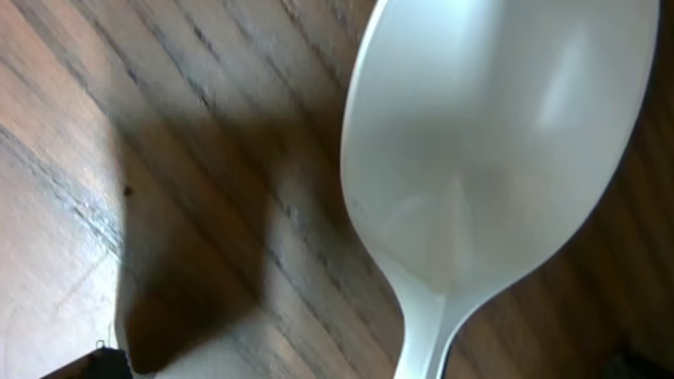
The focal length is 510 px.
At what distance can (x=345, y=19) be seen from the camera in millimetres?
73

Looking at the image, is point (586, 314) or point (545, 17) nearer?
point (545, 17)

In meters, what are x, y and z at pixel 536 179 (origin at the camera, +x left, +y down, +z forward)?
(-0.030, -0.002, 0.075)

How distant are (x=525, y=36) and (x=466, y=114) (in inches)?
0.52

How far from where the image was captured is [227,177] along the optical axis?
0.273ft

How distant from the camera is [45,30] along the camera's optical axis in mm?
77

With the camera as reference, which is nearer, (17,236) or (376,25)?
(376,25)

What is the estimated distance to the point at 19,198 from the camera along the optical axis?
88 millimetres

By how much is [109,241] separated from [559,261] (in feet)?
0.256

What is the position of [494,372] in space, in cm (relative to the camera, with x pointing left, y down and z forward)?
(-3.0, 3.5, 9.4)

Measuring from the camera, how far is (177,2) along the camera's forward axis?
74 millimetres

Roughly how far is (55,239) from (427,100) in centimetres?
6.8

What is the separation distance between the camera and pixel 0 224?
0.295 feet

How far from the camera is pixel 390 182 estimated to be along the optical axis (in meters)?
0.080

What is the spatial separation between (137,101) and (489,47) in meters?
0.053

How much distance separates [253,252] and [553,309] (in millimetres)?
54

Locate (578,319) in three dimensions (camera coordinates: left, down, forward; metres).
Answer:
(-0.044, 0.023, 0.088)

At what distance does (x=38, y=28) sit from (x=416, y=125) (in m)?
0.058

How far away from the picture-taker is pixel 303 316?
0.093 meters

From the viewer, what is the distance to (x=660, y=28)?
6.9cm
